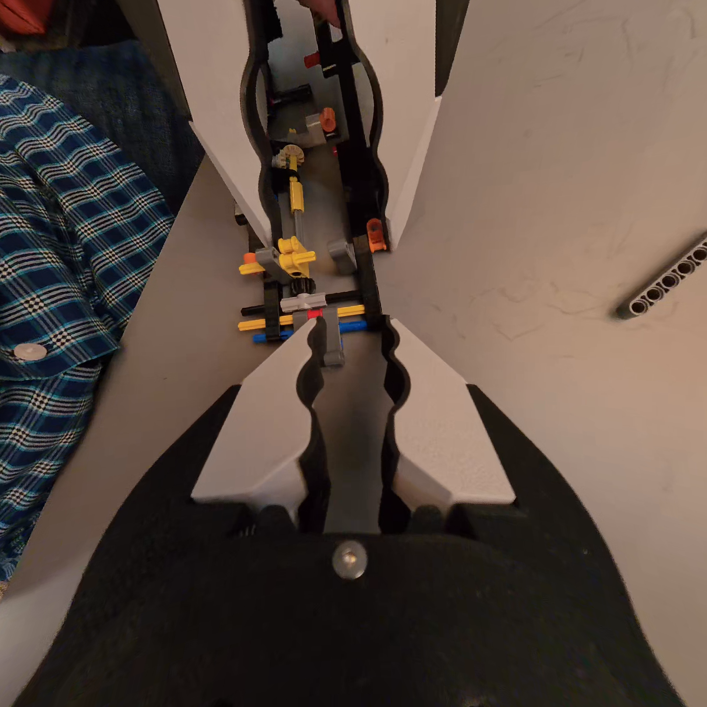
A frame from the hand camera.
the spot at pixel x=58, y=242 vs the spot at pixel x=632, y=37 nearer ... the spot at pixel x=632, y=37
the spot at pixel x=320, y=203 depth from viewpoint ... 6.7 inches
the spot at pixel x=651, y=84 distance from viewpoint ... 5.6 inches
range to the spot at pixel x=558, y=510 ... 2.4 inches
camera range to the spot at pixel x=326, y=631 ... 1.6 inches
the spot at pixel x=320, y=203 to the spot at pixel x=58, y=242 dist ... 7.0 inches
the spot at pixel x=385, y=252 camera range ... 6.3 inches
